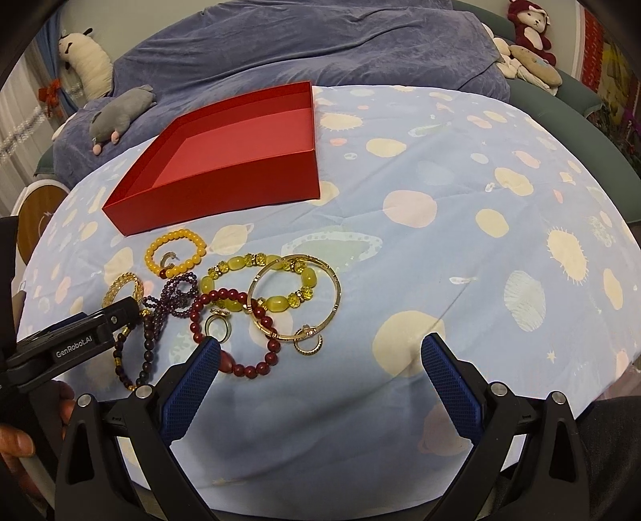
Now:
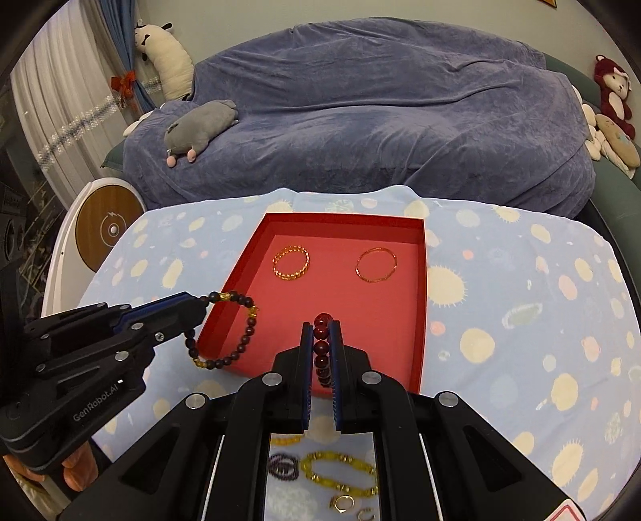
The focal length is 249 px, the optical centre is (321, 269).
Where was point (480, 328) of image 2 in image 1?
[385, 138]
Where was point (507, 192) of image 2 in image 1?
hidden
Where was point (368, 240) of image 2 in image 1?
[267, 115]
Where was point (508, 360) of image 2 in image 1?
[427, 154]
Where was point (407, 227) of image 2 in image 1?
[298, 92]
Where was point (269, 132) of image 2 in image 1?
[184, 100]
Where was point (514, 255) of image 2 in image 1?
[411, 104]
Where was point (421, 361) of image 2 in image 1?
[313, 131]
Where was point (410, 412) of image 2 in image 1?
on the gripper
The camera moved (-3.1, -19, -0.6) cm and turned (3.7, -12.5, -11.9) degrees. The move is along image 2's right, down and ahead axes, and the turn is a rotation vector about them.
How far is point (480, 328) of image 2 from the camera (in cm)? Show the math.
Match in image 1: (385, 138)
Lens distortion: too large to triangulate
Depth ≈ 25.4 cm
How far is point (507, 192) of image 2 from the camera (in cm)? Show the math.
Match in image 1: hidden, so can't triangulate
Depth ≈ 68.4 cm
